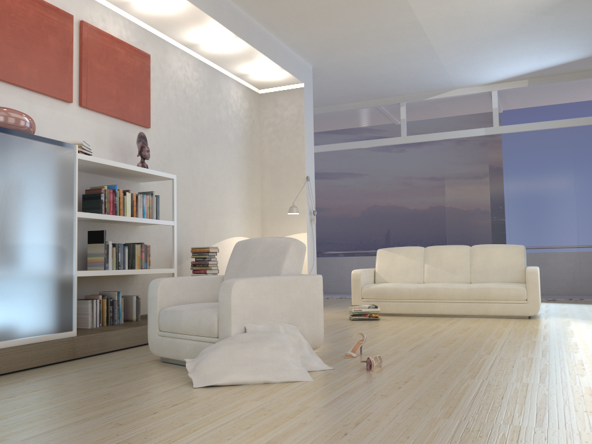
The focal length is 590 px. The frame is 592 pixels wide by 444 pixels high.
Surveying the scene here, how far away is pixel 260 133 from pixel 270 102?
0.49 m

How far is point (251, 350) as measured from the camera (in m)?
3.34

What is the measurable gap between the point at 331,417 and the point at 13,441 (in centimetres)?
127

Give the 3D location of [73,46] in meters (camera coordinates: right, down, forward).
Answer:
(-2.00, -1.58, 5.22)

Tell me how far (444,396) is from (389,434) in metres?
0.72

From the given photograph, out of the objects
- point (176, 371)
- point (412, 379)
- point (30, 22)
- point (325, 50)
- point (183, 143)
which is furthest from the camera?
point (325, 50)

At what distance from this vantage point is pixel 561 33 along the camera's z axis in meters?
7.72

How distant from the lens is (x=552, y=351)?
424 cm

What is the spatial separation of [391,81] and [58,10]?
19.1 feet

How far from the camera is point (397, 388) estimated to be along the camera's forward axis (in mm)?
3074

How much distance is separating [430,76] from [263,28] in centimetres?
331

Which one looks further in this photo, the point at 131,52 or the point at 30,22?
the point at 131,52

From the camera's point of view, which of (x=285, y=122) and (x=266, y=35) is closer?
(x=266, y=35)

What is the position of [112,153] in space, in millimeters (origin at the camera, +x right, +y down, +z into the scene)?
(-1781, -666, 5633)

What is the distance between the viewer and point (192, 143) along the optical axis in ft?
22.8

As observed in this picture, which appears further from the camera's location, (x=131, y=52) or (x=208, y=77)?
(x=208, y=77)

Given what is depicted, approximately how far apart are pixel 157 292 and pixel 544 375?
8.18ft

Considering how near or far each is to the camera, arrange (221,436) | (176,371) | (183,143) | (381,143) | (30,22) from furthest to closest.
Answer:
(381,143)
(183,143)
(30,22)
(176,371)
(221,436)

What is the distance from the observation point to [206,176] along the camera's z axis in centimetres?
721

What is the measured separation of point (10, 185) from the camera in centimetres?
372

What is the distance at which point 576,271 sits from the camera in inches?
365

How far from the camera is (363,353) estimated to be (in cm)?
427

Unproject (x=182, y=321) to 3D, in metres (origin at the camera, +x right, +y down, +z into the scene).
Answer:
(-0.74, 0.65, 3.80)
